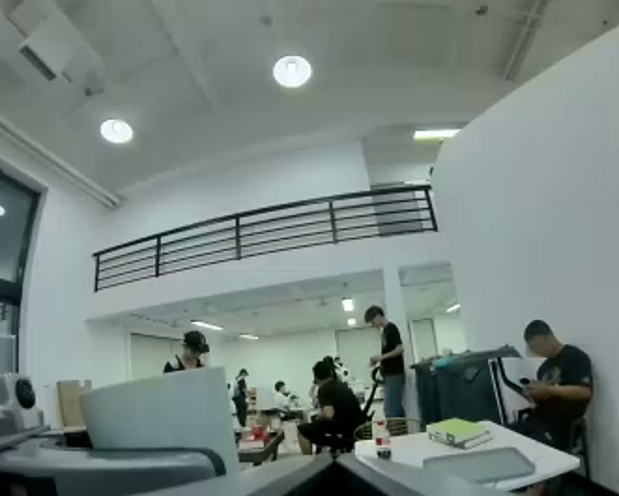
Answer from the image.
From the look of it, the spot at pixel column 131, row 248 is 4.93 m from the camera.
From the look of it, the spot at pixel column 494, row 178 is 2.34 m from the camera.
From the look of it, the spot at pixel column 436, row 122 is 4.60 m from the camera.
From the look of it, the spot at pixel column 346, row 124 is 4.73 m from the camera.
From the look of it, the spot at pixel column 453, row 171 is 3.26 m from the camera.
From the look of it, the spot at pixel column 309, row 62 is 4.81 m from the camera.
The camera is separated from the spot at pixel column 172, row 137 by 5.24 m.
